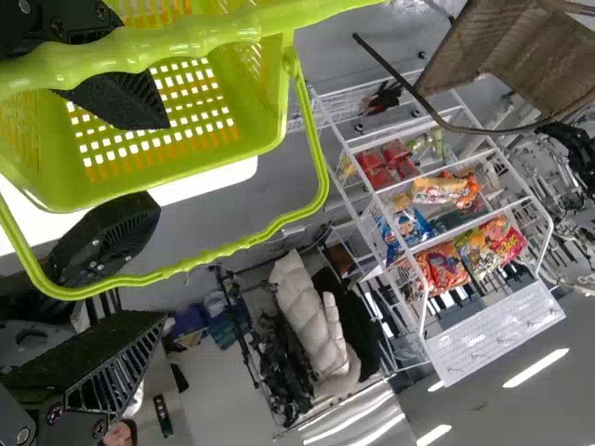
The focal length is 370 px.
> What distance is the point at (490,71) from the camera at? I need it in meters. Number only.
1.530
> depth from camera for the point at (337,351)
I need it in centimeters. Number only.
319.5
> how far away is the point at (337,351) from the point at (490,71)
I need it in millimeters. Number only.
2487
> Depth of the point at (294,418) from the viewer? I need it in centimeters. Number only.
302.5
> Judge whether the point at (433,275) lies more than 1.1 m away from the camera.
yes
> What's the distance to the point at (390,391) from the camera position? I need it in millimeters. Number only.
3570
